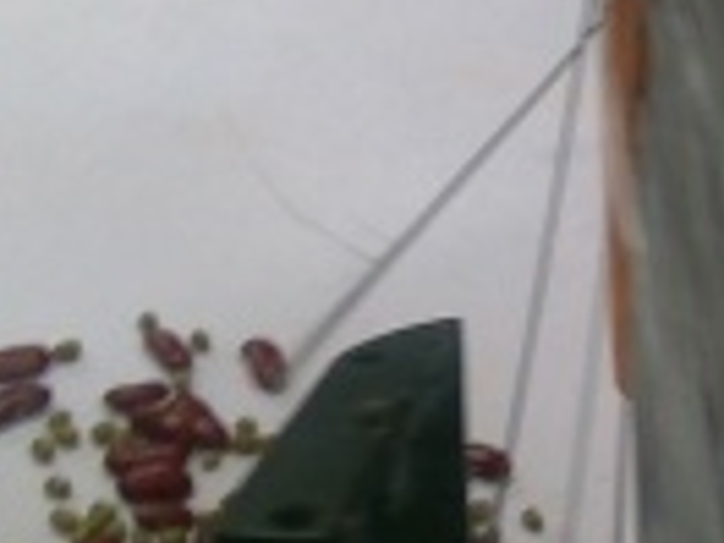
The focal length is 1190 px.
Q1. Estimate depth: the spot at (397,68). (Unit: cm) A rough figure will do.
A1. 44cm.

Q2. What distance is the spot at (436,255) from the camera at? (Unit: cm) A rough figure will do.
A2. 34cm.

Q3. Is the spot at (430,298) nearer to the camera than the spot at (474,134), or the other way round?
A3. The spot at (430,298).

